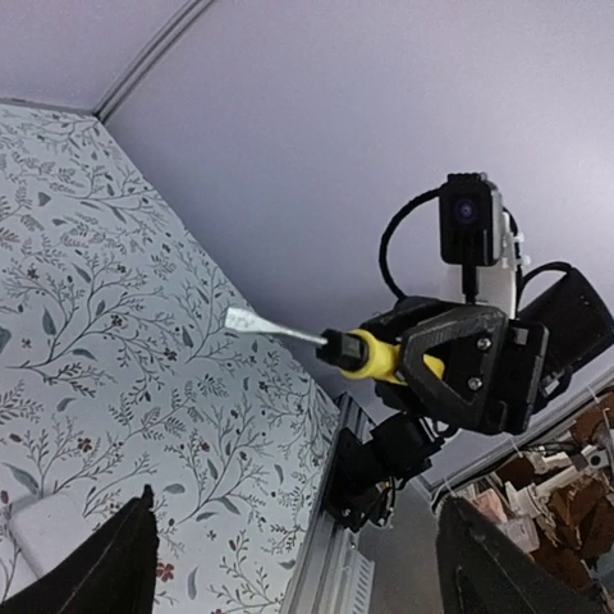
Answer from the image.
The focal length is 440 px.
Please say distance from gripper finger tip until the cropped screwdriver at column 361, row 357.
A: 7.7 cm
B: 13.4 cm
A

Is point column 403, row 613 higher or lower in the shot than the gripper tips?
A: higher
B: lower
B

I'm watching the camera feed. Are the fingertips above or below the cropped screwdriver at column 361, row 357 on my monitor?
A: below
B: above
A

